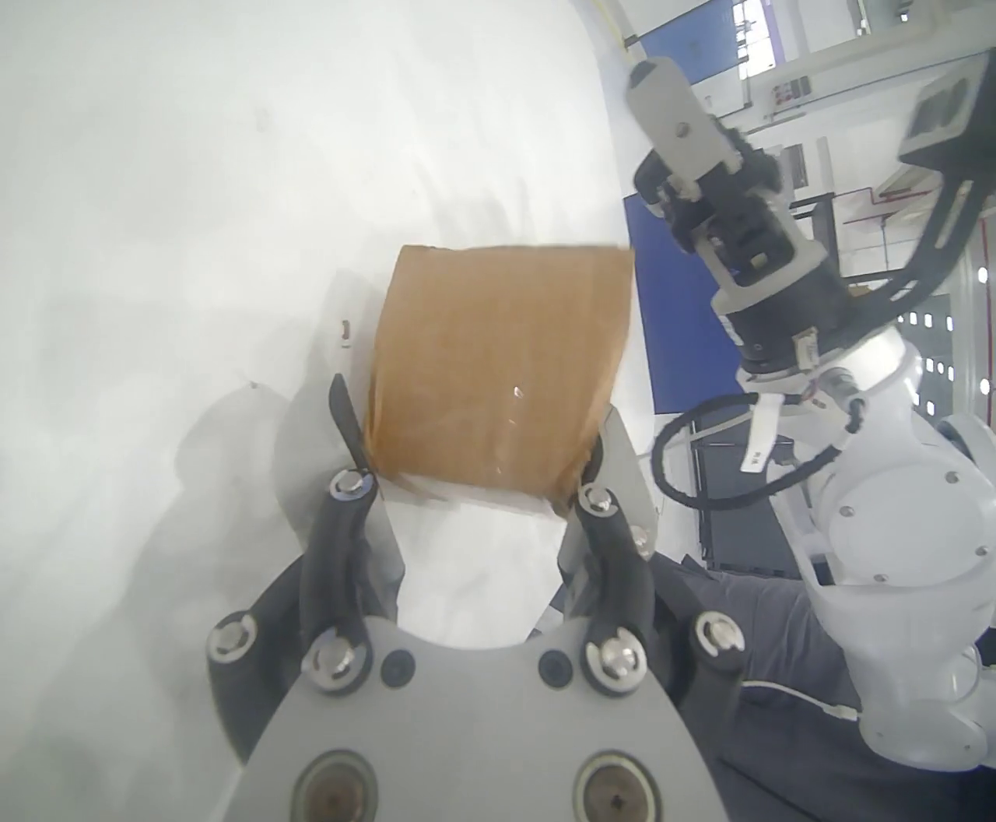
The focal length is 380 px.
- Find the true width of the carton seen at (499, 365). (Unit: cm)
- 7.3 cm.
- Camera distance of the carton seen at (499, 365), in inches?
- 4.3 in.
